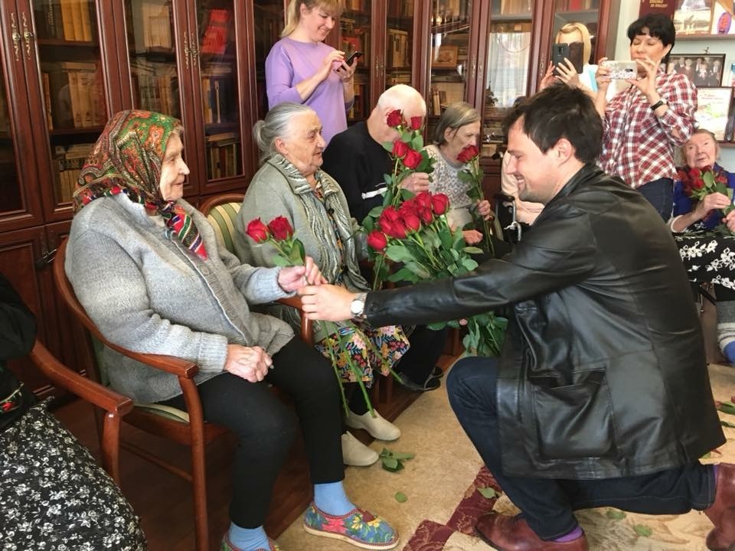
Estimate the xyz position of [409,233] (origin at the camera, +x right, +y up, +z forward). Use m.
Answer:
(0.10, 0.10, 1.56)

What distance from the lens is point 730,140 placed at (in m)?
3.81

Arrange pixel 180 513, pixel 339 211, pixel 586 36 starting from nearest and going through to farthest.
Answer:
1. pixel 180 513
2. pixel 339 211
3. pixel 586 36

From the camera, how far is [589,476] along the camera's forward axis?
1.45 meters

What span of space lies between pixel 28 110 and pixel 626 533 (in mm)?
2243

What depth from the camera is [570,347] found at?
4.75 ft

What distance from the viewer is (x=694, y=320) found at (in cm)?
149

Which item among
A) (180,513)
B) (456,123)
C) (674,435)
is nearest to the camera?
(674,435)

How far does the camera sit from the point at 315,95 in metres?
2.82

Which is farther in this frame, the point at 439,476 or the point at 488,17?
the point at 488,17

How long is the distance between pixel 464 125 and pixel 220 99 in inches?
43.0

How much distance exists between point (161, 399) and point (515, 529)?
1.01 meters

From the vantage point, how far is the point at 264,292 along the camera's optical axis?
72.6 inches

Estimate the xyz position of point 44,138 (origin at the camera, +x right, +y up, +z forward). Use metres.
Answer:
(-1.07, 0.46, 2.12)

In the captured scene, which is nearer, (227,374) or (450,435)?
(227,374)

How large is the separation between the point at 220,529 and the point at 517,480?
84cm

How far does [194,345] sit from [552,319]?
843mm

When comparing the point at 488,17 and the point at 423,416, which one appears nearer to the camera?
the point at 423,416

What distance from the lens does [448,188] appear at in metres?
2.96

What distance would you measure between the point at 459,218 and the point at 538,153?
4.82 ft

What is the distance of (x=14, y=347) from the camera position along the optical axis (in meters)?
1.32

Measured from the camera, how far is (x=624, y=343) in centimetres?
141

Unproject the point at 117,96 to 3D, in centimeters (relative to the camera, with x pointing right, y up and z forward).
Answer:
(-90, 65, 229)
